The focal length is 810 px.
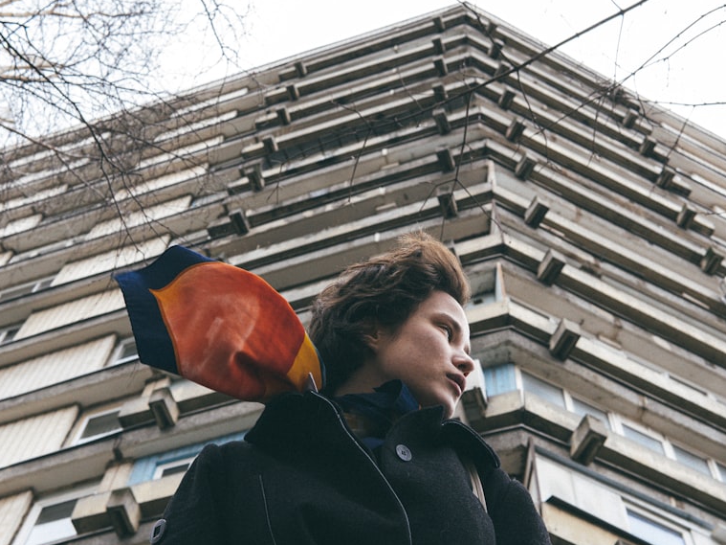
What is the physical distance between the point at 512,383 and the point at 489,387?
0.75 feet

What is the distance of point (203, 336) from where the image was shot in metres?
2.63

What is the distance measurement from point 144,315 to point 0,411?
10.4 meters

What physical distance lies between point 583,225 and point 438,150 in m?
2.73

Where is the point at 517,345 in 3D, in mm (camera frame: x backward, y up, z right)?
(-8291, -740, 1568)

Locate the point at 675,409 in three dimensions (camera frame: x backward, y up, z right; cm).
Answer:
(-872, -147, 335)

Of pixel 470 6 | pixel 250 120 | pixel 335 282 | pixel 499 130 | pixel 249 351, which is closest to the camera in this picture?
pixel 249 351

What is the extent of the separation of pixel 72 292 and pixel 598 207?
9.82m

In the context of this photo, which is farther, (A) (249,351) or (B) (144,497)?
(B) (144,497)

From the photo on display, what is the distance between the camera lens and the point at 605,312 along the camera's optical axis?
33.5 ft

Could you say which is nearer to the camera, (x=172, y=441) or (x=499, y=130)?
(x=172, y=441)

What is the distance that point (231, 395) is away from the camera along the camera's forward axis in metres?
2.57

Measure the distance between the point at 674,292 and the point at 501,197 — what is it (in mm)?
2992

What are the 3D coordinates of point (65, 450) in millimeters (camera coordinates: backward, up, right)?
(-10255, -2232, -3732)

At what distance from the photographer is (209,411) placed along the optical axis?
9625 mm

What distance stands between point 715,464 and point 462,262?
3582 mm

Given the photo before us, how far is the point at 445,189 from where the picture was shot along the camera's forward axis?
12637 mm

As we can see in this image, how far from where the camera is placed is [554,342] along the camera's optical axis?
331 inches

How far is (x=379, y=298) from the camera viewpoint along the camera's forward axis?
312 cm

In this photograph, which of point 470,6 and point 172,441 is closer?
point 470,6

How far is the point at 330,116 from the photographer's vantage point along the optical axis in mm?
19991

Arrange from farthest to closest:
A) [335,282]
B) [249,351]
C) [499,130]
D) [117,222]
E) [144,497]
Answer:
[117,222] > [499,130] > [144,497] > [335,282] > [249,351]

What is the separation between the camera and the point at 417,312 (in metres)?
3.08
